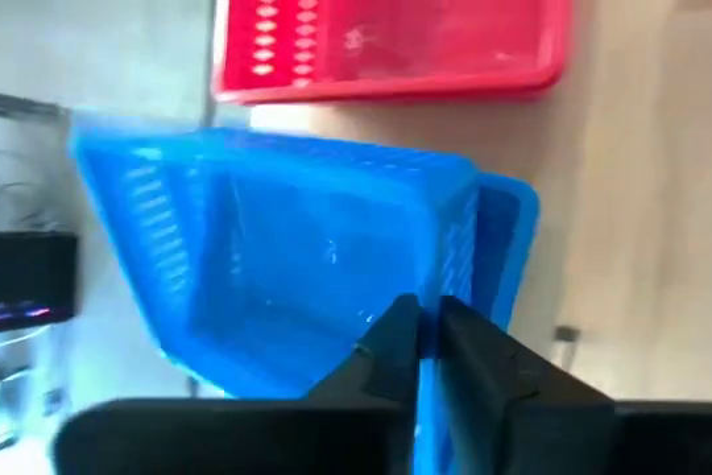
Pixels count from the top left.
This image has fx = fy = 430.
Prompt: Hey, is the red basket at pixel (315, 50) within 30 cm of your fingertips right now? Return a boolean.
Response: true

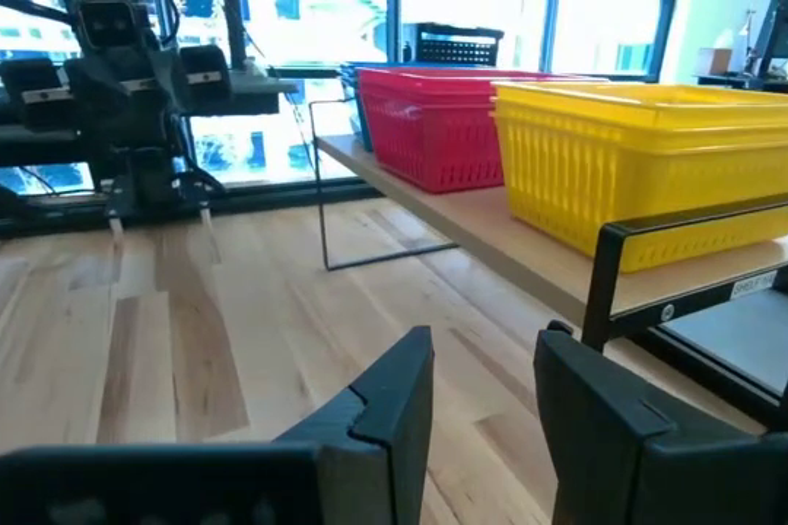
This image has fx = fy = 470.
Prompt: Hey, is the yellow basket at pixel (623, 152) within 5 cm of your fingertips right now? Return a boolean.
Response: false

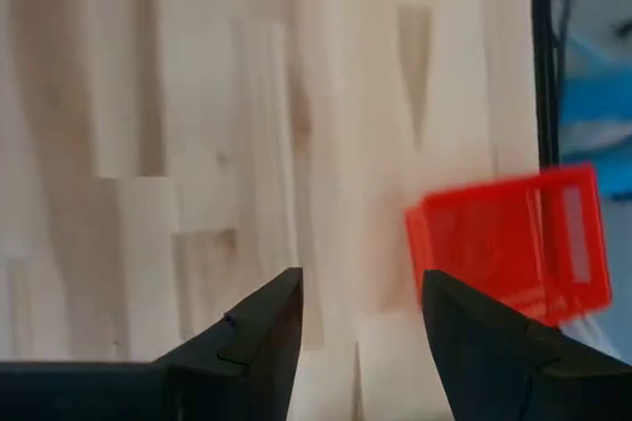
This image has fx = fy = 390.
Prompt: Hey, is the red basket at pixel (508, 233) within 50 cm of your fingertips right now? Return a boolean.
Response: true

